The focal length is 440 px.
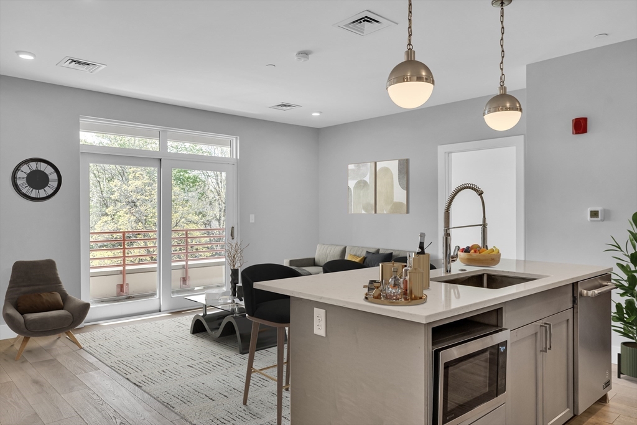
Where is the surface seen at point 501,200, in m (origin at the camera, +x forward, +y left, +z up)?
(5.27, -2.17, 0.14)

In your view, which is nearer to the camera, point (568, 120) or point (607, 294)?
point (607, 294)

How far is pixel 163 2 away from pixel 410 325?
2.63 m

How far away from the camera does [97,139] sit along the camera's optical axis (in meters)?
5.30

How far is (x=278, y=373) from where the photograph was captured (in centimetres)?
261

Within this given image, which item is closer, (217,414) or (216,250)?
(217,414)

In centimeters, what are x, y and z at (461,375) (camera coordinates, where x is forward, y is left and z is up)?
(181, -58, -66)

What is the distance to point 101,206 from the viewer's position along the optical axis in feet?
17.5

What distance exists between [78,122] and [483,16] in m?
4.35

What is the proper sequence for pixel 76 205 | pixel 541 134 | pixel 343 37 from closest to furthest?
pixel 343 37, pixel 541 134, pixel 76 205

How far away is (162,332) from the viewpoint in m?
4.87

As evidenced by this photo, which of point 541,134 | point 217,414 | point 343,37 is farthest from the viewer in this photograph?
point 541,134

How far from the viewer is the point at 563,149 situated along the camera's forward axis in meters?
4.05

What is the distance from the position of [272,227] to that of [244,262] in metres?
0.75

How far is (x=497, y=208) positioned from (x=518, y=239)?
48cm

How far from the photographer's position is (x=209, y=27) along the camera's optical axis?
3383 millimetres

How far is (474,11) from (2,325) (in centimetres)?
529

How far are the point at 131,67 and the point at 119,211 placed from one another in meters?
1.91

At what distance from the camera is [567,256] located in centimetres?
402

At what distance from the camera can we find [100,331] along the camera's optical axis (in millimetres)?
4918

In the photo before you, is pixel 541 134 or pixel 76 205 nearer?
pixel 541 134

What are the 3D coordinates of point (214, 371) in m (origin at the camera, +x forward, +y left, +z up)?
(3.68, 0.86, -1.31)

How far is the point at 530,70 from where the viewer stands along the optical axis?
4.23 m
